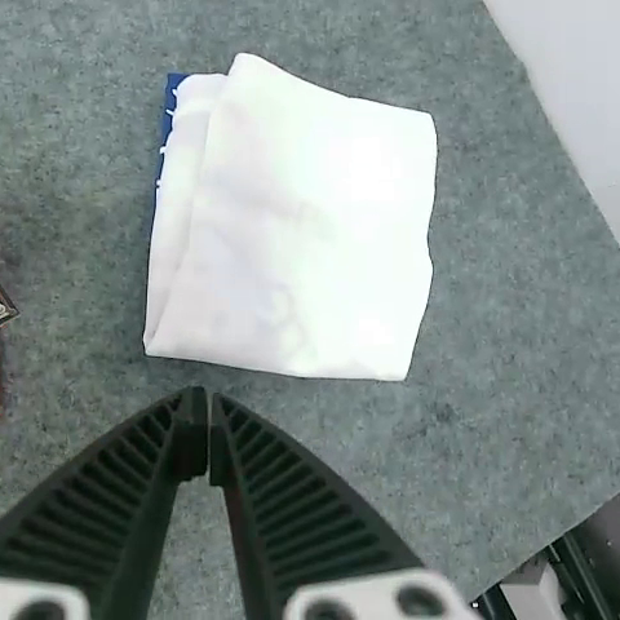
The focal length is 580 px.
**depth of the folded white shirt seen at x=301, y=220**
307 millimetres

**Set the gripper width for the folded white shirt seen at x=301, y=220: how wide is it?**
152 millimetres

